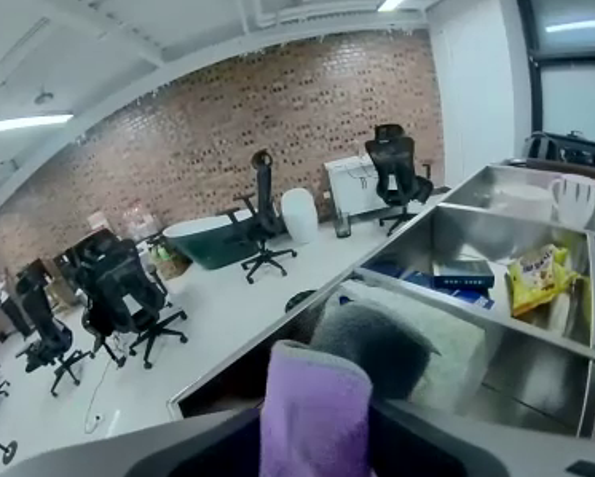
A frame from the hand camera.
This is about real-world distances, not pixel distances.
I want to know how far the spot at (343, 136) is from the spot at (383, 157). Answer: It comes to 1.02 meters.
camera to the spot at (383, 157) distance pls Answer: I'd estimate 2.36 meters.
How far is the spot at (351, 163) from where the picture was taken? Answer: The depth is 3.04 meters.
